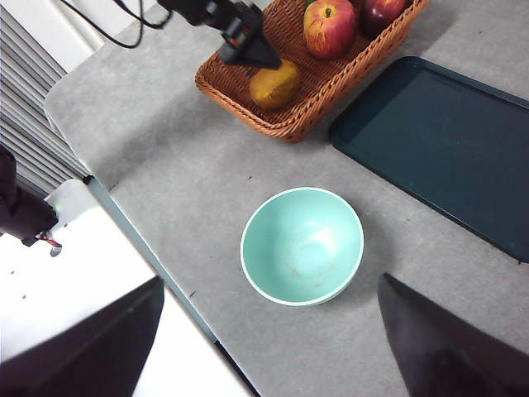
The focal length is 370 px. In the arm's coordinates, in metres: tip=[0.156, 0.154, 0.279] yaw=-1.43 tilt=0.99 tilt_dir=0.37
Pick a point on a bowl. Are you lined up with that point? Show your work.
Bowl: at (302, 246)
Going straight down, the gripper lands at: (364, 386)
Gap right in the picture ≈ -0.048 m
Gap up in the picture ≈ 0.137 m
Picture right, in the arm's axes = (cos(yaw), sin(yaw)) = (cos(-1.43), sin(-1.43)) = (0.140, -0.990)
Picture up, in the arm's axes = (-sin(yaw), cos(yaw)) = (0.990, 0.140)
Move = gap right × picture right + gap up × picture up = -0.048 × (0.140, -0.990) + 0.137 × (0.990, 0.140) = (0.129, 0.067) m
Goal = tip + move = (0.156, 0.154) + (0.129, 0.067) = (0.285, 0.221) m
Distance to move = √(0.129² + 0.067²) = 0.145 m
Lined up (within 0.02 m)? 0.145 ≥ 0.02, so no
